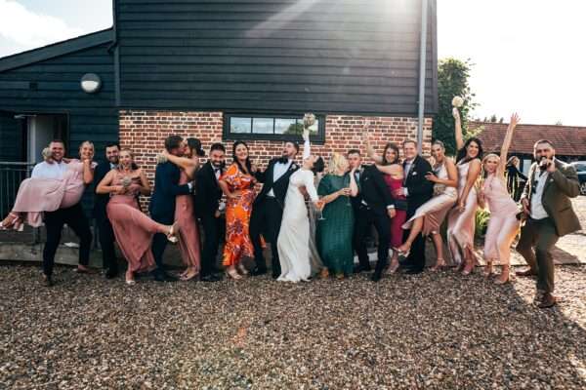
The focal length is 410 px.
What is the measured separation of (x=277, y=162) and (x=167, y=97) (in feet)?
12.8

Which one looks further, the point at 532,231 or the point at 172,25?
the point at 172,25

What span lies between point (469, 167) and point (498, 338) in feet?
8.27

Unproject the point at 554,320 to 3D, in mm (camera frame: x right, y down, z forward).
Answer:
(2571, 1235, 4031)

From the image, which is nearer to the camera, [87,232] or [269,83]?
[87,232]

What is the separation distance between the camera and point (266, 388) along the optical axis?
2.75 m

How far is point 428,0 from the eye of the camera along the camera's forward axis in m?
8.07

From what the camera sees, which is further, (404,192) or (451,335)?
(404,192)

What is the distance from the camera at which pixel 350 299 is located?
4512 mm

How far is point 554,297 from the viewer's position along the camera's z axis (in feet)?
14.6

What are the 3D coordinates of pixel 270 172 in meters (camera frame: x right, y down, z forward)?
(-0.30, -0.30, 5.33)

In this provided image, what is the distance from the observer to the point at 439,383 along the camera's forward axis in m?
2.84

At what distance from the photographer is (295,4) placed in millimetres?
8070

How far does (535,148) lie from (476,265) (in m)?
2.15

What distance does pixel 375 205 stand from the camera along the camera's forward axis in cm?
528

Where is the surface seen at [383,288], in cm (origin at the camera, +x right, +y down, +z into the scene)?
(109, 113, 495)

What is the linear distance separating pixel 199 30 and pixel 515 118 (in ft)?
19.4

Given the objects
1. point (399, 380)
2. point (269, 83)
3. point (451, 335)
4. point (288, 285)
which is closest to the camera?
point (399, 380)

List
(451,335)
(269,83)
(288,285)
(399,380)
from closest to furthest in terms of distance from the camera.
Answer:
1. (399,380)
2. (451,335)
3. (288,285)
4. (269,83)

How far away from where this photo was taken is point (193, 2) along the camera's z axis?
809 cm

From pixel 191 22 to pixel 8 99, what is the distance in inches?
171

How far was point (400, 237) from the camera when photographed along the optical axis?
5.54 meters

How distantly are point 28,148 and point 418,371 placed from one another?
10484 millimetres
